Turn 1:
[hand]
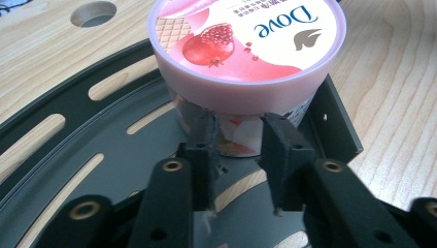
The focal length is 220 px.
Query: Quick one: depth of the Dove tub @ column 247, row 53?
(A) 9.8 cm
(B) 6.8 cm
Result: A
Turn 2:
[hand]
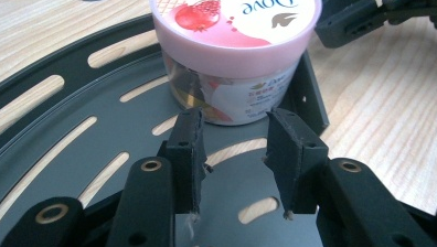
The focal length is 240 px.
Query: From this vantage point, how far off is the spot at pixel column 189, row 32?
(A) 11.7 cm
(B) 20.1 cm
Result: A
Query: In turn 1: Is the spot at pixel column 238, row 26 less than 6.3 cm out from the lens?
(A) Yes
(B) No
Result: B
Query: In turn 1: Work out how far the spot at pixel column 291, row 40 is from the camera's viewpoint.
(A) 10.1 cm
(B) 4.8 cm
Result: A
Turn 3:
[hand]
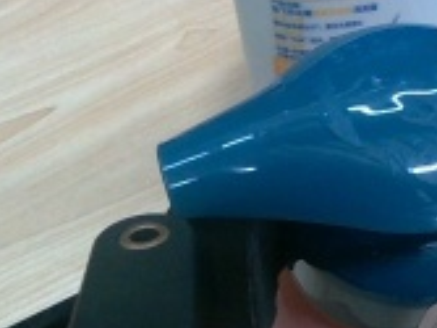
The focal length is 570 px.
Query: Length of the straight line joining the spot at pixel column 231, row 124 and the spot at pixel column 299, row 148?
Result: 1.0 cm
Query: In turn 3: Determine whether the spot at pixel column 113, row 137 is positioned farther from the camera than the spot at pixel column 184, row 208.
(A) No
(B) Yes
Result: B
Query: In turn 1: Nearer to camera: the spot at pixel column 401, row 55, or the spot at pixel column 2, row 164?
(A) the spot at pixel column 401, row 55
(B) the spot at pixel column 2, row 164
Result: B
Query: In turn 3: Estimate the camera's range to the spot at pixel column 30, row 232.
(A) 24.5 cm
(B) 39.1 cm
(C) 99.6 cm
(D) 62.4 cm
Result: A
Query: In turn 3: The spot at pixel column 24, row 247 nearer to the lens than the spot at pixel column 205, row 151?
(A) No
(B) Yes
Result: A
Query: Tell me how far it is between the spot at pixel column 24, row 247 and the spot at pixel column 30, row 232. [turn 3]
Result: 0.7 cm
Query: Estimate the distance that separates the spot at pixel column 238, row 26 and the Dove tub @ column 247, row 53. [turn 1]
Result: 1.9 cm
